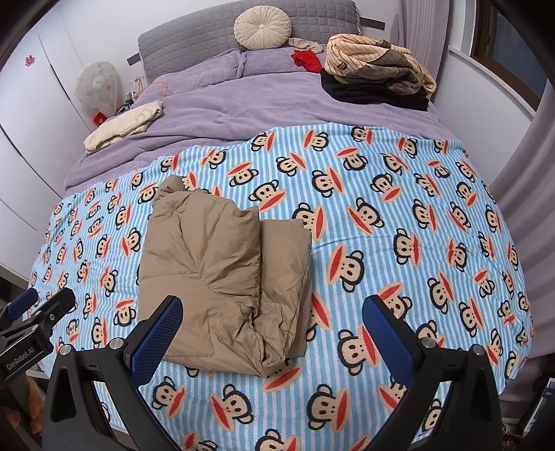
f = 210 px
Measured from the camera, point (291, 247) is 32.0 centimetres away.
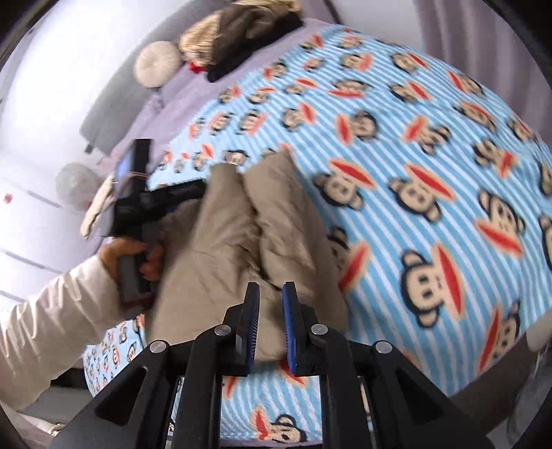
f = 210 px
Measured from the camera, point (157, 87) is 111.6 centimetres away.
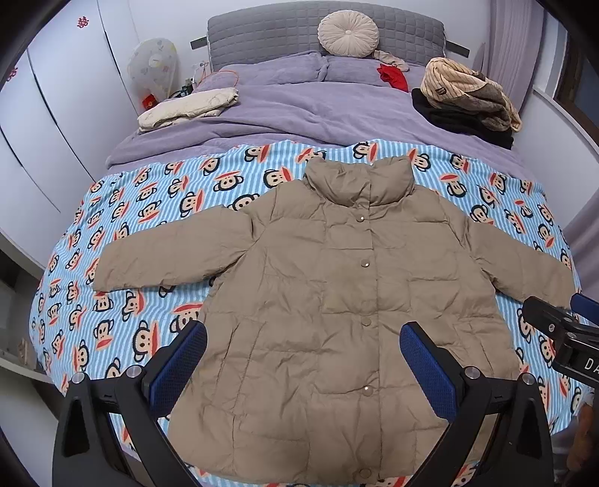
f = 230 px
Measured from the camera, point (434, 113) is 61.0 centimetres away.
